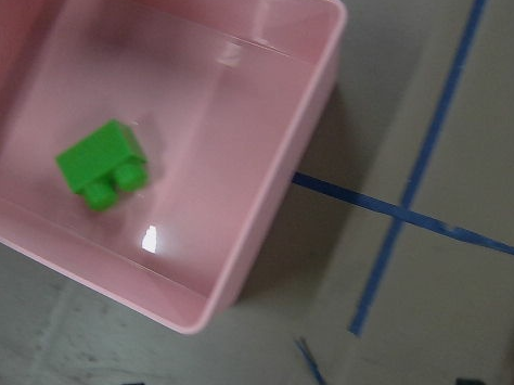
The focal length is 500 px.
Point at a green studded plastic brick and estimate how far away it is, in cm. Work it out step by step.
Location: (107, 162)
Endpoints: (70, 188), (139, 145)
Apparent size = √((139 − 70)² + (188 − 145)²) = 81 px
True size ≈ 6.8 cm
Distance from the camera = focal length × true size / apparent size = 500 × 6.8 / 81 = 42.0 cm
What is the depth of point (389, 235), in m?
0.407
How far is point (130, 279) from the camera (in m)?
0.386
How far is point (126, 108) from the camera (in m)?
0.449
